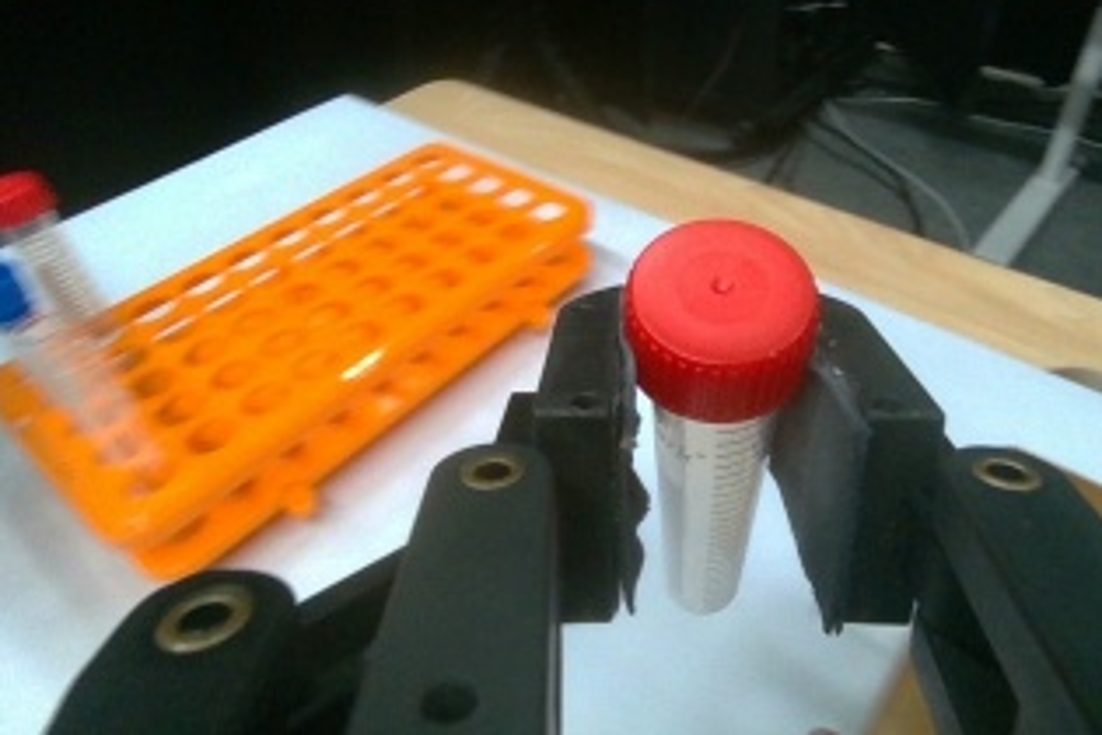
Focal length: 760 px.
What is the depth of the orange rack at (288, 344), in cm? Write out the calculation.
Physical size ≈ 23.6 cm
Edges: (57, 489), (585, 214)
Apparent size = √((585 - 57)² + (489 - 214)²) = 595 px
Depth = focal length × physical size / apparent size = 760 × 23.6 / 595 = 30.1 cm
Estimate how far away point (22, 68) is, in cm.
85.7
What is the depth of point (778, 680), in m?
0.248
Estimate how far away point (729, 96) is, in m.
1.590
